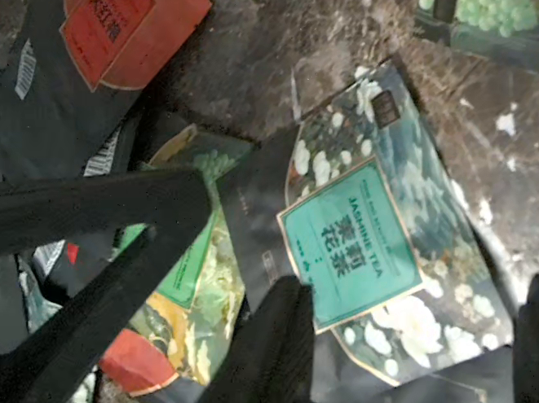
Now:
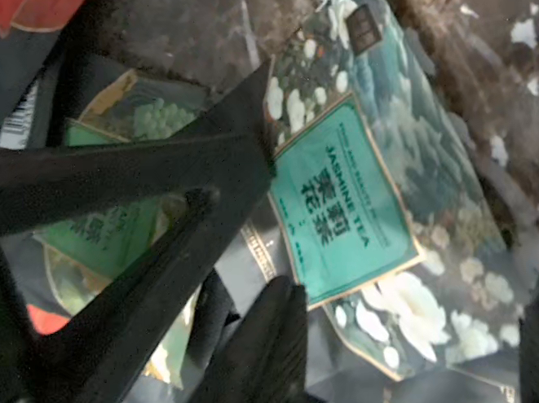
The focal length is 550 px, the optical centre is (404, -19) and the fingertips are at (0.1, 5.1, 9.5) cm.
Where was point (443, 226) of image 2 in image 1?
[443, 261]
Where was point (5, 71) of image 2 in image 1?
[92, 119]
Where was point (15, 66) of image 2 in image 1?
[101, 116]
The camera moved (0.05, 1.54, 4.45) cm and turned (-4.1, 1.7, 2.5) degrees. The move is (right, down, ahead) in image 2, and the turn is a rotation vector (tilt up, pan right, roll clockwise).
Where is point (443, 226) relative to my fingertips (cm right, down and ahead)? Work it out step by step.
In image 1: (443, 261)
Lens distortion: small
Without the rotation = (443, 261) rotated by (4.1, -1.7, -2.5) degrees = (437, 211)
Shift in y = 211 - 226 = -15 px
Pixels from centre = 211 - (-19) = 230 px
Depth = (focal length * move down - pixels from centre * move ahead) / shift = (550 * 1.54 - 230 * 4.45) / (-15) = (847 - 1023.5) / (-15) = -176.5 / (-15) = 11.8 cm
Right of the camera ~ 0.8 cm
Down from the camera ~ 4.9 cm
Offset = (right, down, depth) - fingertips = (0.8, 4.9, 11.8) - (0.1, 5.1, 9.5) = (0.7, -0.2, 2.3) cm
Between the fingers? no
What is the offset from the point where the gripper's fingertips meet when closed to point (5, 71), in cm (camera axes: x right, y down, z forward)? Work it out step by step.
In image 1: (92, 119)
Lens distortion: small
Without the rotation = (92, 119) rotated by (4.1, -1.7, -2.5) degrees = (81, 94)
Shift in x = 81 - 5 = 76 px
Pixels from centre = 81 - 404 = -323 px
Depth = (focal length * move right - pixels from centre * move ahead) / shift = (550 * 0.05 - (-323) * 4.45) / 76 = (27.5 - (-1437.35)) / 76 = 1464.85 / 76 = 19.3 cm
Right of the camera ~ -14.0 cm
Down from the camera ~ 2.9 cm
Offset = (right, down, depth) - fingertips = (-14.0, 2.9, 19.3) - (0.1, 5.1, 9.5) = (-14.1, -2.2, 9.8) cm
Between the fingers? no
